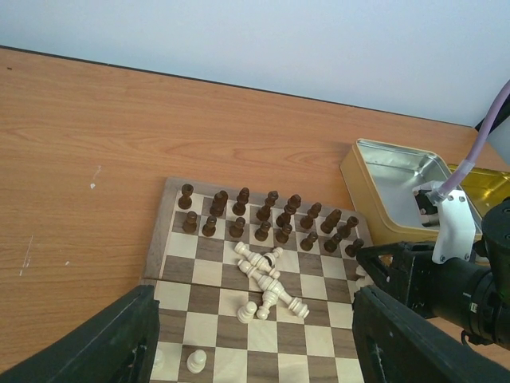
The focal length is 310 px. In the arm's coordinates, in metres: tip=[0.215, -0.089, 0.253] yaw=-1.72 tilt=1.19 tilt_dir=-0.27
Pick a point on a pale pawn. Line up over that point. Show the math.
Pale pawn: at (195, 363)
Spot straight below the gripper: below the image
Gap right in the image ≈ 0.005 m
Gap up in the image ≈ 0.031 m
Image right, in the arm's axes = (cos(yaw), sin(yaw)) = (cos(-1.72), sin(-1.72)) = (-0.149, -0.989)
Image up, in the arm's axes = (-sin(yaw), cos(yaw)) = (0.989, -0.149)
Move = gap right × image right + gap up × image up = 0.005 × (-0.149, -0.989) + 0.031 × (0.989, -0.149) = (0.030, -0.010) m
New position = tip + move = (0.215, -0.089) + (0.030, -0.010) = (0.245, -0.099) m
Distance to move = √(0.030² + (-0.010)²) = 0.032 m
Lined up before the move (within 0.02 m)? 0.032 ≥ 0.02, so no
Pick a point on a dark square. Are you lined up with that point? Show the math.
Dark square: at (204, 297)
Spot straight below the gripper: below the image
Gap right in the image ≈ 0.008 m
Gap up in the image ≈ 0.095 m
Image right, in the arm's axes = (cos(yaw), sin(yaw)) = (cos(-1.72), sin(-1.72)) = (-0.149, -0.989)
Image up, in the arm's axes = (-sin(yaw), cos(yaw)) = (0.989, -0.149)
Move = gap right × image right + gap up × image up = 0.008 × (-0.149, -0.989) + 0.095 × (0.989, -0.149) = (0.093, -0.022) m
New position = tip + move = (0.215, -0.089) + (0.093, -0.022) = (0.308, -0.111) m
Distance to move = √(0.093² + (-0.022)²) = 0.096 m
Lined up (within 0.02 m)? 0.096 ≥ 0.02, so no
